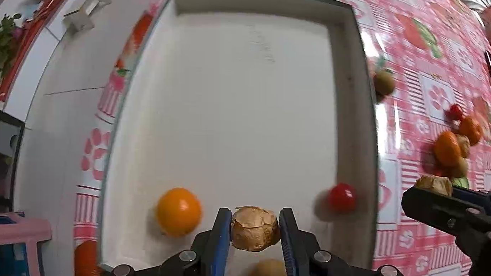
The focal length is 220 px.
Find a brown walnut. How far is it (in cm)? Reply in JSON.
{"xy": [254, 228], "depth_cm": 10.8}
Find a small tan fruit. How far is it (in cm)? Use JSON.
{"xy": [266, 275], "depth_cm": 14.4}
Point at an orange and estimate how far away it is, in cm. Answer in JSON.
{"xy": [179, 211], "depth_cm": 14.3}
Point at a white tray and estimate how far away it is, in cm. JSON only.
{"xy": [367, 113], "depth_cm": 17.3}
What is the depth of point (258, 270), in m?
0.149
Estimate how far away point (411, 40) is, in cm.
23.0
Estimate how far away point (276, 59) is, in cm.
20.5
